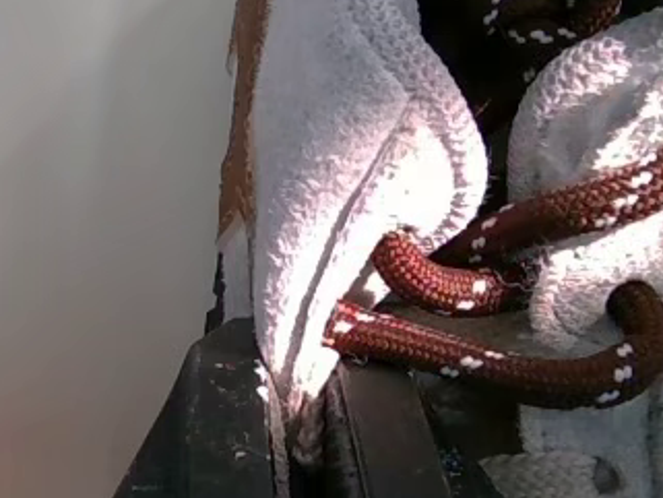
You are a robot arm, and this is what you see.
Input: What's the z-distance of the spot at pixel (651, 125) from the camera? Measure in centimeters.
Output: Somewhere near 8.3 centimeters.
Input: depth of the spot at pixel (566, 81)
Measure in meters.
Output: Close to 0.088 meters.
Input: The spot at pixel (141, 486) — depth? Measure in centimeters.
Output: 6.6 centimeters, roughly.
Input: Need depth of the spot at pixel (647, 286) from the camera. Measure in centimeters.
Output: I'd say 8.2 centimeters.
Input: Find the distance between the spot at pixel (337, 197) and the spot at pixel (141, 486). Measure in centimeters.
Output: roughly 3.4 centimeters
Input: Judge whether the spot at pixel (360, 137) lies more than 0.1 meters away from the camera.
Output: nope
